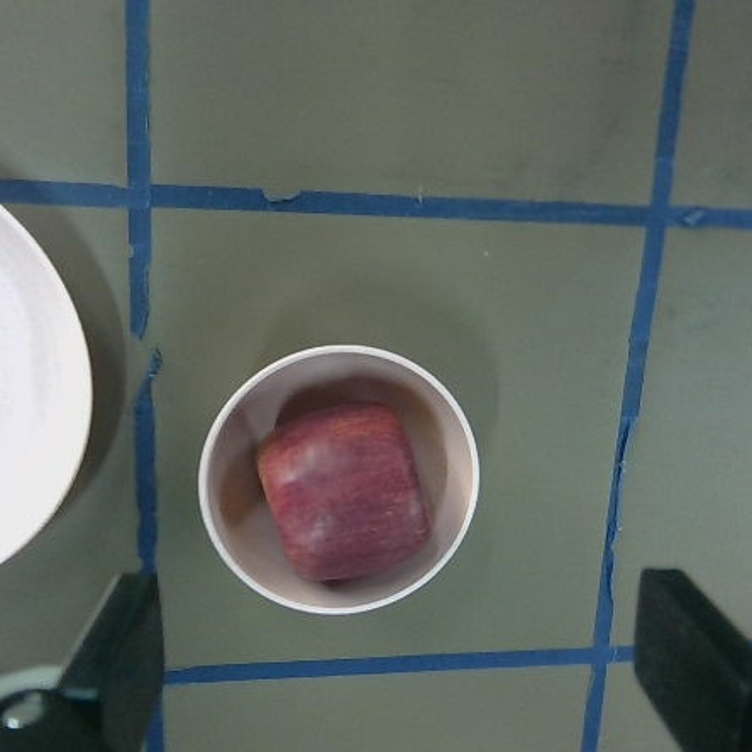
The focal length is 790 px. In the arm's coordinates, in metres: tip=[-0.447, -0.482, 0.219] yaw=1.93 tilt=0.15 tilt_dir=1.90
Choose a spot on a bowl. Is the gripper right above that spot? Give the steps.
Bowl: at (337, 373)
Going straight down, the gripper lands at: (303, 392)
Offset right in the picture ~ 0.015 m
Offset up in the picture ~ 0.009 m
Picture right, in the arm's axes = (cos(yaw), sin(yaw)) = (cos(1.93), sin(1.93)) = (-0.352, 0.936)
Picture up, in the arm's axes = (-sin(yaw), cos(yaw)) = (-0.936, -0.352)
Move = offset right * picture right + offset up * picture up = 0.015 * (-0.352, 0.936) + 0.009 * (-0.936, -0.352) = (-0.014, 0.011) m
Target = tip + move = (-0.447, -0.482) + (-0.014, 0.011) = (-0.461, -0.471) m
Distance to move = sqrt((-0.014)**2 + 0.011**2) = 0.018 m
Lined up (within 0.02 m)? 0.018 < 0.02, so yes
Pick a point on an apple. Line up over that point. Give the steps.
Apple: at (337, 475)
Going straight down, the gripper lands at: (303, 392)
Offset right in the picture ~ 0.009 m
Offset up in the picture ~ -0.022 m
Picture right, in the arm's axes = (cos(yaw), sin(yaw)) = (cos(1.93), sin(1.93)) = (-0.352, 0.936)
Picture up, in the arm's axes = (-sin(yaw), cos(yaw)) = (-0.936, -0.352)
Move = offset right * picture right + offset up * picture up = 0.009 * (-0.352, 0.936) + (-0.022) * (-0.936, -0.352) = (0.017, 0.016) m
Target = tip + move = (-0.447, -0.482) + (0.017, 0.016) = (-0.430, -0.466) m
Distance to move = sqrt(0.017**2 + 0.016**2) = 0.023 m
Already lined up (within 0.02 m)? 0.023 >= 0.02, so no
